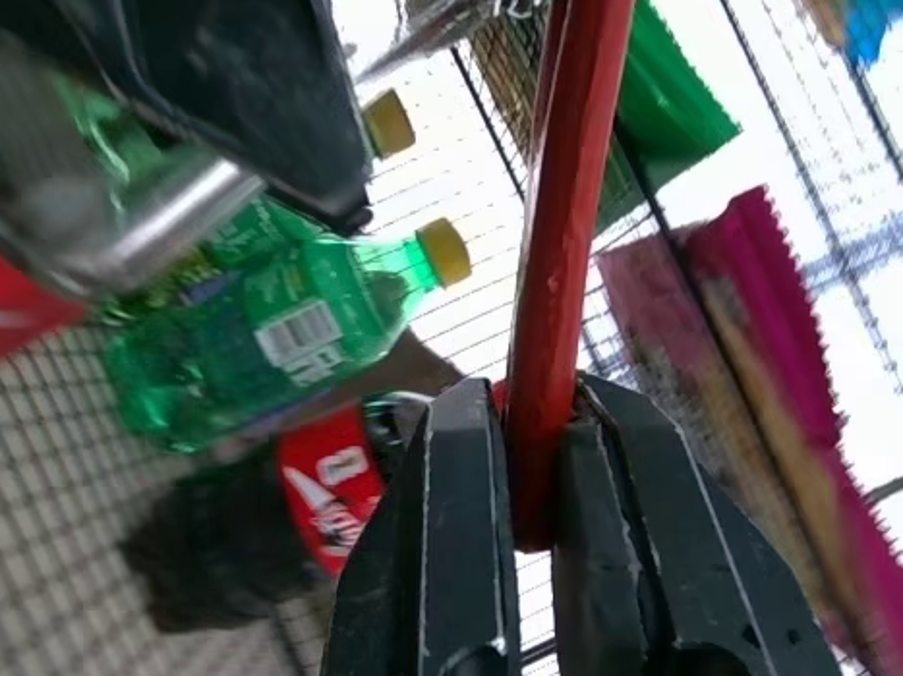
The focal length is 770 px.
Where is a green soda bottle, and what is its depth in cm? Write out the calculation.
Location: (296, 323)
Opposite edges: (120, 409), (462, 245)
Size in the image = √((462 - 120)² + (409 - 245)²) = 379 px
Actual size ≈ 15.6 cm
Depth = focal length · actual size / size in the image = 770 · 15.6 / 379 = 31.7 cm
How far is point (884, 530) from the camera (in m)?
0.19
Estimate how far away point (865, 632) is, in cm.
19.4
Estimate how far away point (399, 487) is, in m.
0.07
